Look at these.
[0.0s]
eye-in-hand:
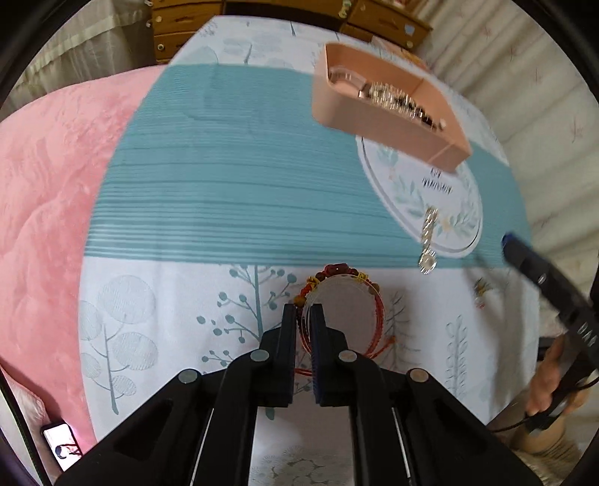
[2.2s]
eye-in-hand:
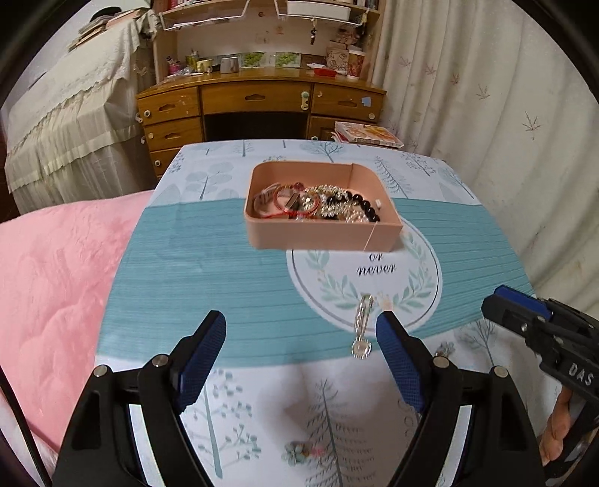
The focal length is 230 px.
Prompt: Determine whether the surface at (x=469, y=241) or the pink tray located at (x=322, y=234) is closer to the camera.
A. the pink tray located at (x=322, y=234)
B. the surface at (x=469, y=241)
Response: A. the pink tray located at (x=322, y=234)

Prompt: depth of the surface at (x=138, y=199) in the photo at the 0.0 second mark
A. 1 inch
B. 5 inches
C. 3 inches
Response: B. 5 inches

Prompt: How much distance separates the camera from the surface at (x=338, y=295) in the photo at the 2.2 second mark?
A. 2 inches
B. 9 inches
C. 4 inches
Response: B. 9 inches

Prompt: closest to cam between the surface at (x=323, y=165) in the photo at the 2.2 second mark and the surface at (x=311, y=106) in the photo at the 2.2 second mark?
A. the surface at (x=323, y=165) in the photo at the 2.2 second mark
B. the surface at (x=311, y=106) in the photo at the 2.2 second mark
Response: A. the surface at (x=323, y=165) in the photo at the 2.2 second mark

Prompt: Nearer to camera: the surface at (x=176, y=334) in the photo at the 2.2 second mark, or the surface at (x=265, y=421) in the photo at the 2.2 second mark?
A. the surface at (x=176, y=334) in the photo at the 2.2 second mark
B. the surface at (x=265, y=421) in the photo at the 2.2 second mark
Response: B. the surface at (x=265, y=421) in the photo at the 2.2 second mark

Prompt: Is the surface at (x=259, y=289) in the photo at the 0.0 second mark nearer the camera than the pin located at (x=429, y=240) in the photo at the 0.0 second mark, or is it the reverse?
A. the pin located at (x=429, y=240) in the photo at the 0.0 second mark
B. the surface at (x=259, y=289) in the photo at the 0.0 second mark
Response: B. the surface at (x=259, y=289) in the photo at the 0.0 second mark

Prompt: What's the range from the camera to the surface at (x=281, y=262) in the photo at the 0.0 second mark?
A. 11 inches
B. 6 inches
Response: B. 6 inches

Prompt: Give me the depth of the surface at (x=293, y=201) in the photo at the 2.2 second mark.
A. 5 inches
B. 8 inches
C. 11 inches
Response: C. 11 inches

